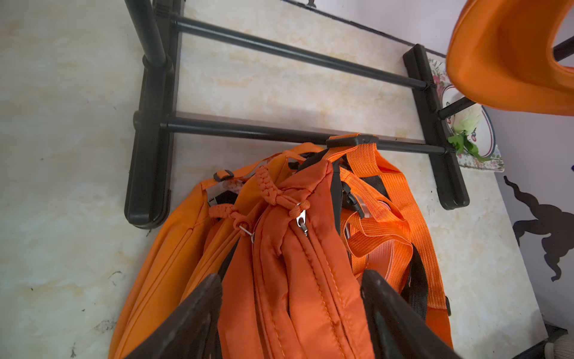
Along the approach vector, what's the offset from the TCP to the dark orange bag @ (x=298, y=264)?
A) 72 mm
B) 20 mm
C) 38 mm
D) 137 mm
C
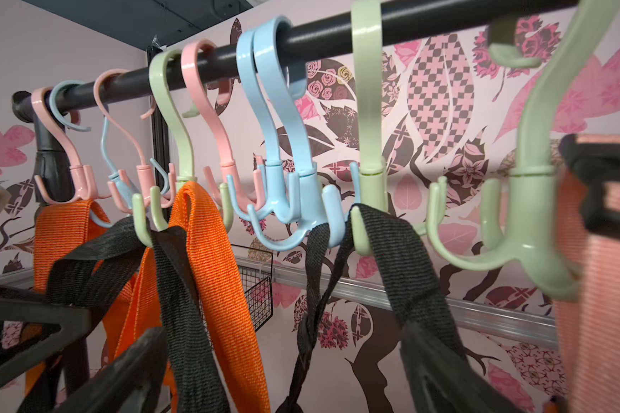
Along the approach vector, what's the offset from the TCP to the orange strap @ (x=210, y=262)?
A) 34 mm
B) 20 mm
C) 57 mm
C
